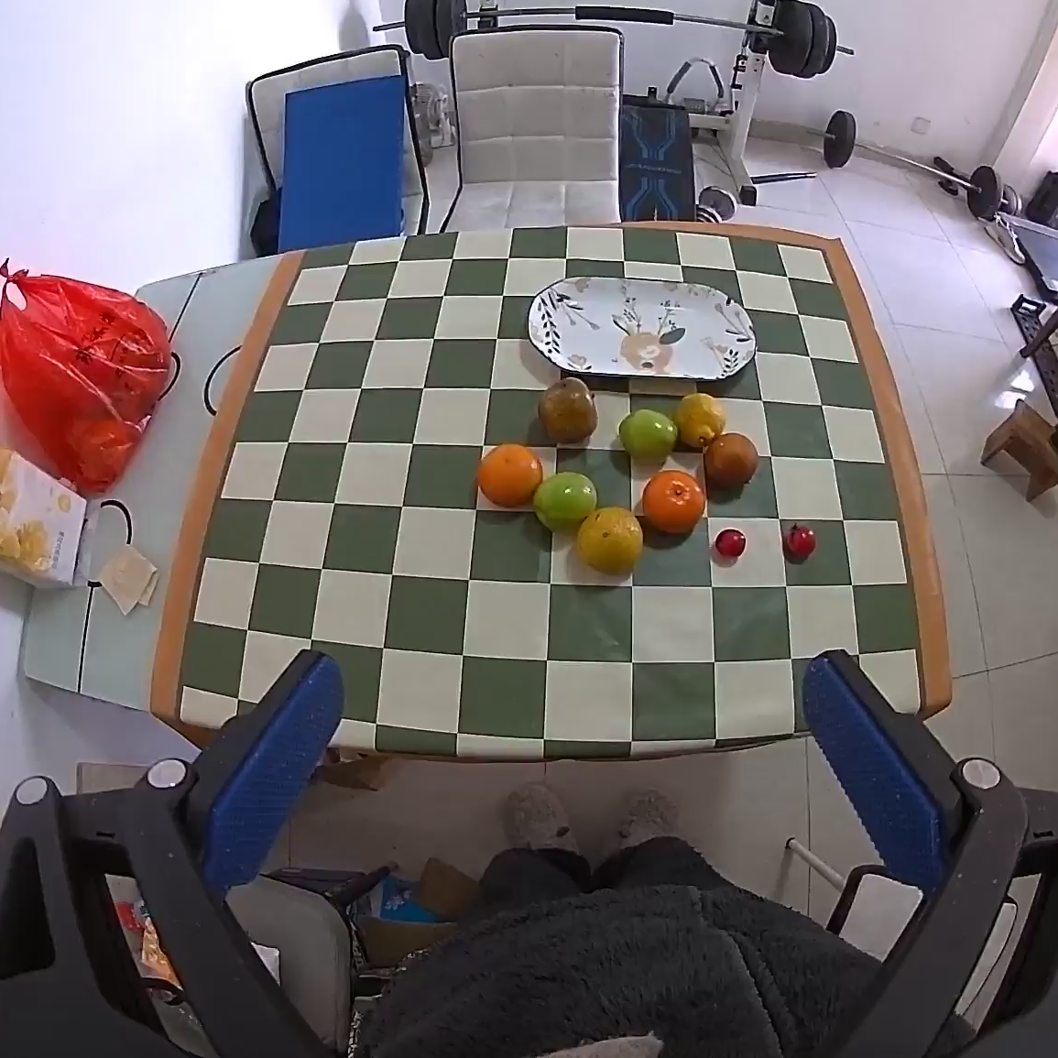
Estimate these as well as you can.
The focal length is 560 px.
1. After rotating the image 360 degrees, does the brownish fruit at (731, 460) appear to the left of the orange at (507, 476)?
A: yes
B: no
B
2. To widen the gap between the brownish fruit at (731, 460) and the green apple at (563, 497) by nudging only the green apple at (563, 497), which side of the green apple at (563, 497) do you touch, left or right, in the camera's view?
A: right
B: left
A
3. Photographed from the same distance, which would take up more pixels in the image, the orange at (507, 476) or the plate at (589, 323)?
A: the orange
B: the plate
B
